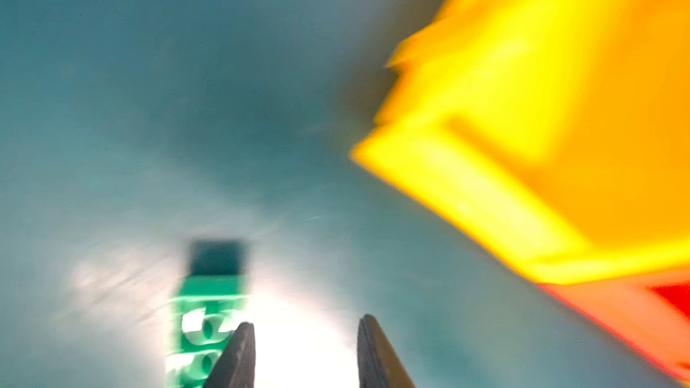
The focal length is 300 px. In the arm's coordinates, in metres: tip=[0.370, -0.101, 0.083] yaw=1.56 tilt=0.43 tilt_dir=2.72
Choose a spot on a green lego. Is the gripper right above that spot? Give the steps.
Green lego: at (202, 326)
Going straight down, the gripper lands at: (273, 248)
Error right in the picture ≈ -0.035 m
Error up in the picture ≈ -0.023 m
Picture right, in the arm's axes = (cos(yaw), sin(yaw)) = (cos(1.56), sin(1.56)) = (0.011, 1.000)
Picture up, in the arm's axes = (-sin(yaw), cos(yaw)) = (-1.000, 0.011)
Move = error right * picture right + error up * picture up = -0.035 * (0.011, 1.000) + (-0.023) * (-1.000, 0.011) = (0.023, -0.035) m
Target = tip + move = (0.370, -0.101) + (0.023, -0.035) = (0.393, -0.136) m
Length of the move = sqrt(0.023^2 + (-0.035)^2) = 0.042 m
Lined up (within 0.02 m)? 0.042 >= 0.02, so no
